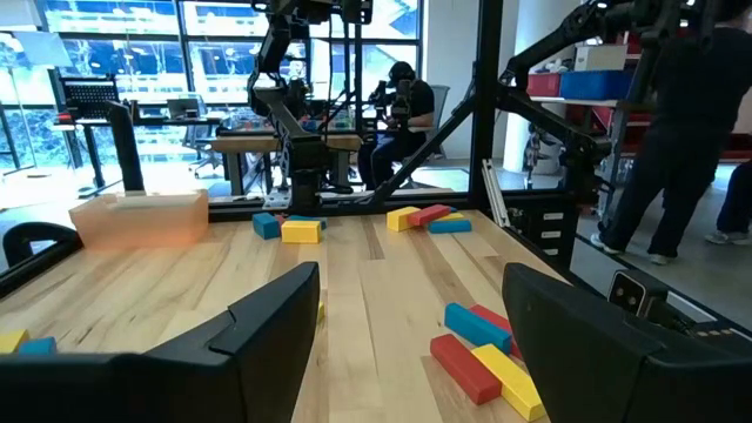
Operator: Is the measured width of the red block at pixel <465, 369> above 1.3 centimeters?
Robot: Yes
Operator: In camera terms, the target is the blue block at pixel <474, 328>: what left/right, up/down and forward/back move should the red block at pixel <465, 369> make to get there?
Robot: Right by 2.0 centimeters; up by 2.0 centimeters; forward by 5.3 centimeters
